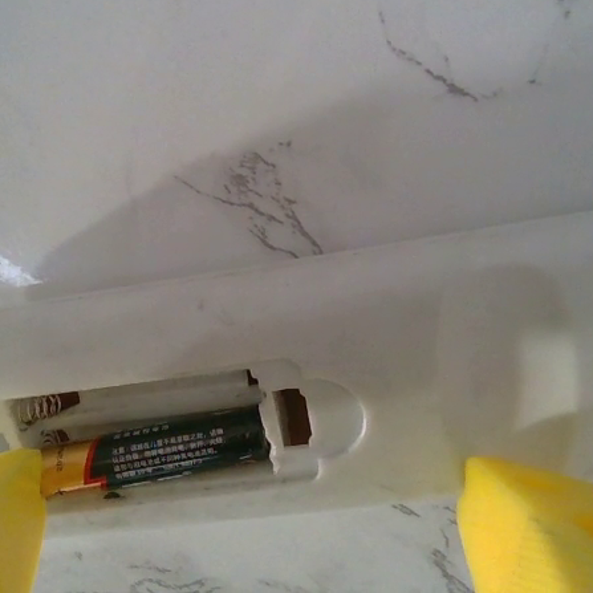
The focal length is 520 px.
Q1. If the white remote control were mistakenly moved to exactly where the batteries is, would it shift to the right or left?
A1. left

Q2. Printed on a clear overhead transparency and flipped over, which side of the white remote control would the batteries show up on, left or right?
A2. right

